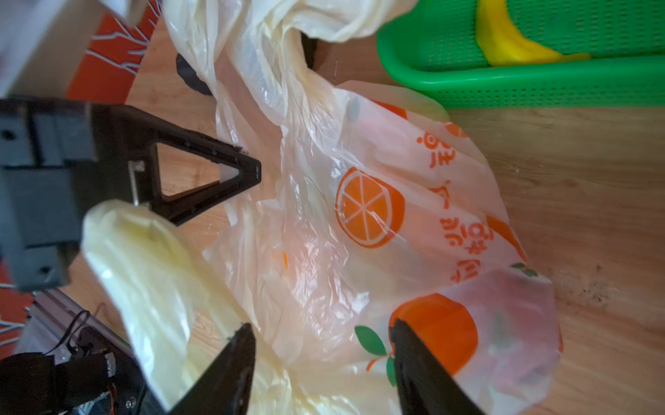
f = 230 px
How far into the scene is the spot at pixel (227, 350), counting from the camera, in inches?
3.0 inches.
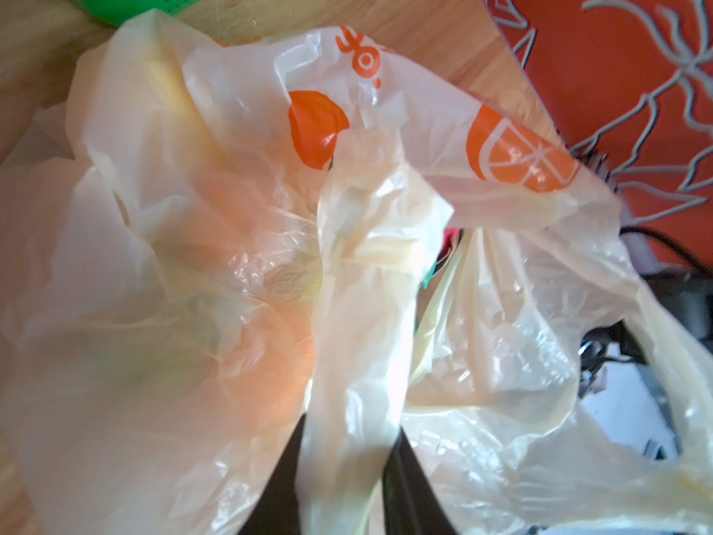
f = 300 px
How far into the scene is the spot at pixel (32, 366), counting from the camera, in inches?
4.3 inches.
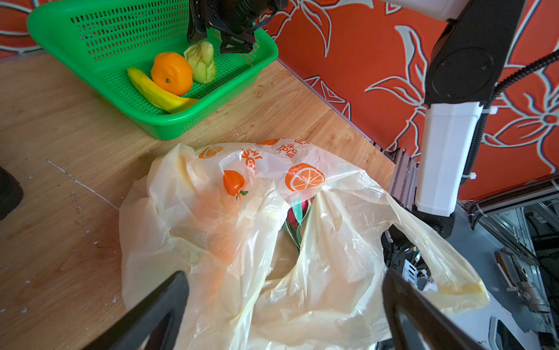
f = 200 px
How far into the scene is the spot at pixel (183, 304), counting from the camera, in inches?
3.7 inches.
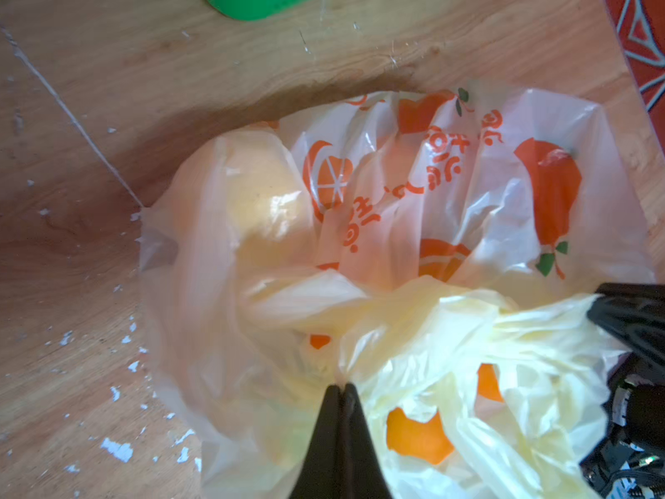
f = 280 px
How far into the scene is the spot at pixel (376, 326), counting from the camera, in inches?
3.9 inches.
